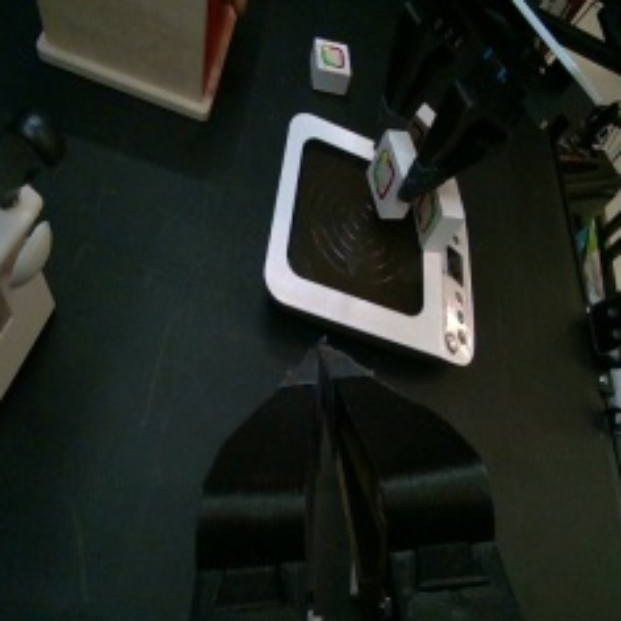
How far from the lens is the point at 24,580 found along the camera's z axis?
238 millimetres

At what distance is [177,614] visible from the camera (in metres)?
0.252

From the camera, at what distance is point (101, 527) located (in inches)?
10.13

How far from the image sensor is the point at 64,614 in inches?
9.36

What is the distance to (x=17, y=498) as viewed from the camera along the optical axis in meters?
0.250

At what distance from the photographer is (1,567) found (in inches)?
9.36

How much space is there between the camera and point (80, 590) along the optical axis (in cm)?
24.3

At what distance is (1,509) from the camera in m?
0.247
